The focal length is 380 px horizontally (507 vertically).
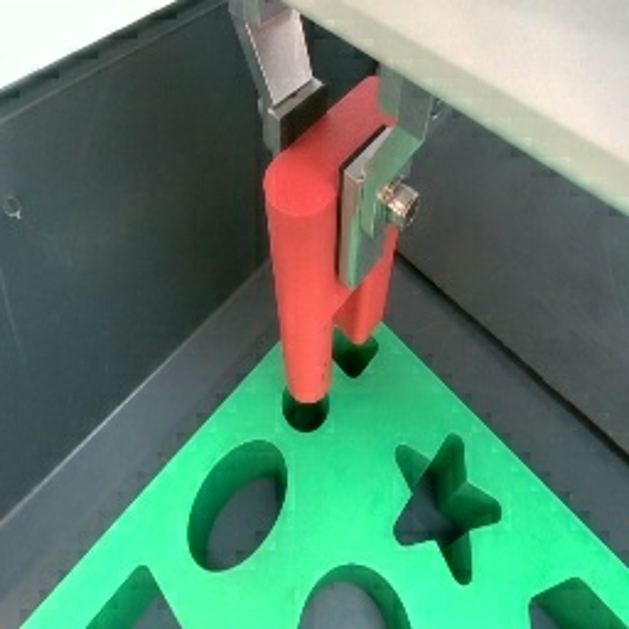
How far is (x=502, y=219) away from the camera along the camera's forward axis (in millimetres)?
281

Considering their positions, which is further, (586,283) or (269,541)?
(586,283)

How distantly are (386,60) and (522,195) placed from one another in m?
0.237

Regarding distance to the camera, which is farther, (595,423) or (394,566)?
(595,423)

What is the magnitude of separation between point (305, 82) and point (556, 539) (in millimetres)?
199

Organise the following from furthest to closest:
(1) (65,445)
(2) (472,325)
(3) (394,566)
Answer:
(2) (472,325), (1) (65,445), (3) (394,566)

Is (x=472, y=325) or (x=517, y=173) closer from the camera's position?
(x=517, y=173)

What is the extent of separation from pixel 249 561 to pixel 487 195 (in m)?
0.247

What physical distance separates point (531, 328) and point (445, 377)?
0.219ft

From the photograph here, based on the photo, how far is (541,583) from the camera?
0.181 metres

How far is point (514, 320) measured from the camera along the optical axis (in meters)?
0.282

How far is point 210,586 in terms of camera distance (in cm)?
17.5

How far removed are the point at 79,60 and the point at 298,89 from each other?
0.432ft

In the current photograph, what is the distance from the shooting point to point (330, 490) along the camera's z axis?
0.196 m

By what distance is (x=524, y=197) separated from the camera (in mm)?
273

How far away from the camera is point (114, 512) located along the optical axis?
234 mm

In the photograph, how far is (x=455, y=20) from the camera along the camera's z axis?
6.9cm

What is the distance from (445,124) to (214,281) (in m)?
0.198

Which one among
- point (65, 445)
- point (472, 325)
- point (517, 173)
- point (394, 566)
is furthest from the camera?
point (472, 325)

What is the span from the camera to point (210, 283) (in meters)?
0.287

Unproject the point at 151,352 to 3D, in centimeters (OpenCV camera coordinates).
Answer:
(-11.0, 2.0, 26.9)

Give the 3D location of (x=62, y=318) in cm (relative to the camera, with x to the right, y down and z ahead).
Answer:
(-14.1, 0.2, 21.9)

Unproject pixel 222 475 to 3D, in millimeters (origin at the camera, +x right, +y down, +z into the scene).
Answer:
(-47, 68, 213)
